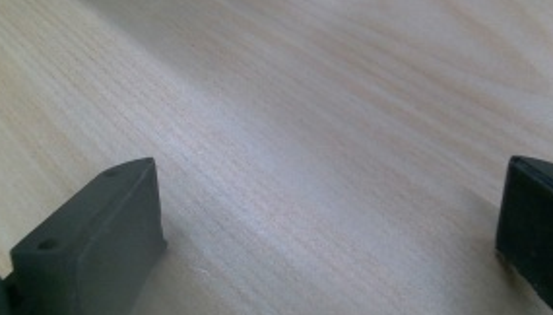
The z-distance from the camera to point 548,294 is 7.9 centimetres.
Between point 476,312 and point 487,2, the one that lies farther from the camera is point 487,2.
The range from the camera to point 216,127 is 13.6 centimetres.
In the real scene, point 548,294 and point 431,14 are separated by 10.9 centimetres, point to point.
